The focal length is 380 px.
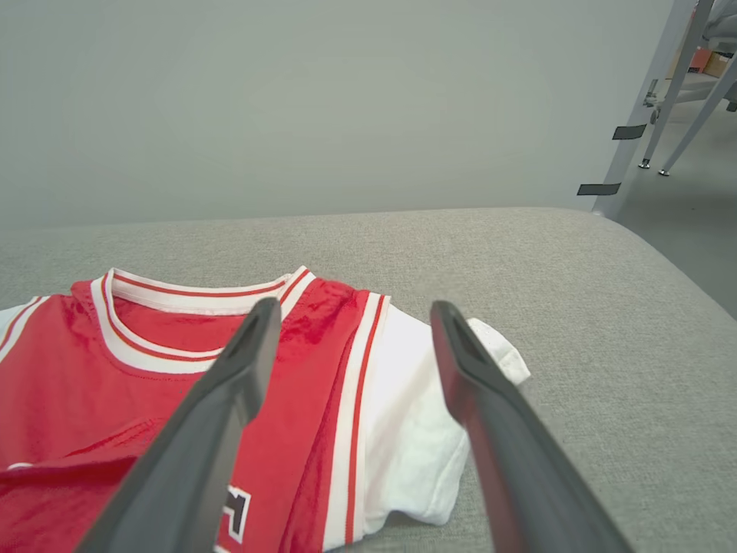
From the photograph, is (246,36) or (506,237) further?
(246,36)

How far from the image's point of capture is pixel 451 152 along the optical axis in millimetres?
590

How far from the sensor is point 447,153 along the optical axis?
0.590 meters

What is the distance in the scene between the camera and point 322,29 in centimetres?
47.7

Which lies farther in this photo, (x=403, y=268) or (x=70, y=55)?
(x=70, y=55)

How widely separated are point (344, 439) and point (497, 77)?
52.0 cm

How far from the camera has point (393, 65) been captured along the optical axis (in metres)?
0.508

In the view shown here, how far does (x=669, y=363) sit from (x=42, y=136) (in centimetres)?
82.6

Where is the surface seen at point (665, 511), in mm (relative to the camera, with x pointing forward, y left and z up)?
(192, -149, -118)

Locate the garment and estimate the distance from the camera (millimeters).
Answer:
(81, 399), 216 millimeters

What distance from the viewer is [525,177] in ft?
2.037

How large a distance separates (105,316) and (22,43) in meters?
0.502

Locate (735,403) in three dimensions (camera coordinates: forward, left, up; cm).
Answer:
(24.3, -23.1, -8.0)

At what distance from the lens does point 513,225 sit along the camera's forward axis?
1.349 feet

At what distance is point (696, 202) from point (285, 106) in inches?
55.16

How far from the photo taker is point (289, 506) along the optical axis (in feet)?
0.545

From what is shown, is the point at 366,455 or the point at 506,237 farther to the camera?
the point at 506,237

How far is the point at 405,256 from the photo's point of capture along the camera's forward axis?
35.1 cm
